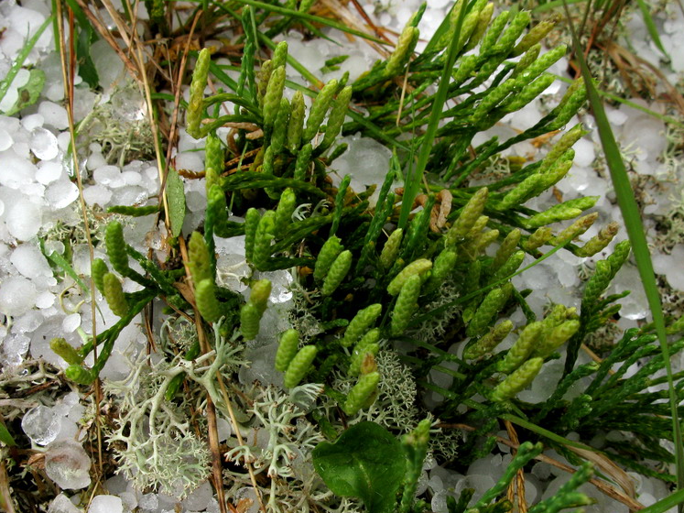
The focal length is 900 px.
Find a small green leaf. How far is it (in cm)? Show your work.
Pixel: (363, 466)
Endpoints: (335, 441), (395, 496)
Apparent size = sqrt((395 - 335)^2 + (496 - 441)^2) = 81 px
Actual size ≈ 2.4 cm
Depth = focal length * actual size / apparent size = 900 * 2.4 / 81 = 26.7 cm
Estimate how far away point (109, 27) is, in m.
0.33
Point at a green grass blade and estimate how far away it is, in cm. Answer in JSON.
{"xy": [5, 85], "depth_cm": 30.5}
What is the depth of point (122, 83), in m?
0.33
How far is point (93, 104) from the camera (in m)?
0.32
